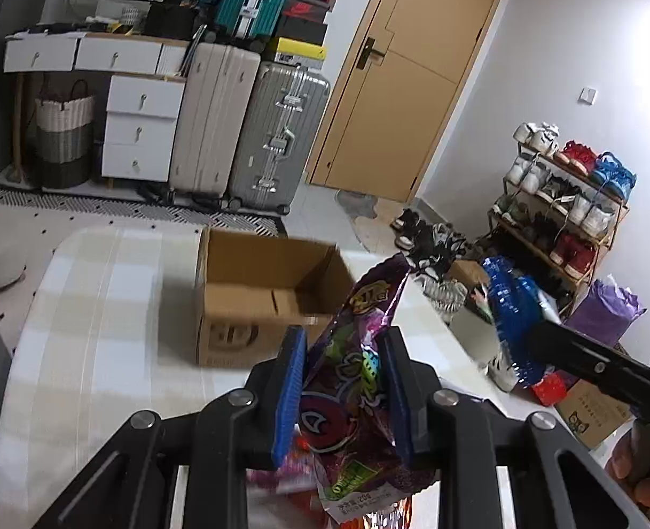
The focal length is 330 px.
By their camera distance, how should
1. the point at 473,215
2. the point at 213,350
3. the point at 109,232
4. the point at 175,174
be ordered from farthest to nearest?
the point at 473,215
the point at 175,174
the point at 109,232
the point at 213,350

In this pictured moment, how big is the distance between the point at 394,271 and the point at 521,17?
351.1 centimetres

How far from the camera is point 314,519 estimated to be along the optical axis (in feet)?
0.976

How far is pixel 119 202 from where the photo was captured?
1608mm

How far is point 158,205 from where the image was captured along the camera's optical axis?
67.84 inches

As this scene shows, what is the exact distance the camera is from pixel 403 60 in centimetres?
227.4

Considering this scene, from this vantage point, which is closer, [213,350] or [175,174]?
[213,350]

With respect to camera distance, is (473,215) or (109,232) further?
(473,215)

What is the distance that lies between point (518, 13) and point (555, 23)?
1.644 feet

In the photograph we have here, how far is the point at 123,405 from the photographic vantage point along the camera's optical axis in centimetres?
33.2

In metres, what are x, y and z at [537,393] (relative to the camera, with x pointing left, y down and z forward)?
(-1.140, 0.722, 1.426)

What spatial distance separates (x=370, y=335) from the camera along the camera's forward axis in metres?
0.113

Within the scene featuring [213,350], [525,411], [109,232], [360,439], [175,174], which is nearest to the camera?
[360,439]

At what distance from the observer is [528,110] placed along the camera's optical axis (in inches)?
82.64

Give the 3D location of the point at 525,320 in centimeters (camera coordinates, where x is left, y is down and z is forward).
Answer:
(-16.4, 4.8, 23.3)

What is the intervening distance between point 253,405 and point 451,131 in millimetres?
3307

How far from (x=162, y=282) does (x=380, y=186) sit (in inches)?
104.90

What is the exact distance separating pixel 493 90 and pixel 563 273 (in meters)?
1.874

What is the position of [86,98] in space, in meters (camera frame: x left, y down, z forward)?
(1.328, -0.878, 1.274)

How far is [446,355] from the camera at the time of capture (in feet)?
2.027

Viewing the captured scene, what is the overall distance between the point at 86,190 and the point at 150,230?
146.0 cm

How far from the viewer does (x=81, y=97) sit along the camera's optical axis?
1.336m

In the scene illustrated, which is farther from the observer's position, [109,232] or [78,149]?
[78,149]
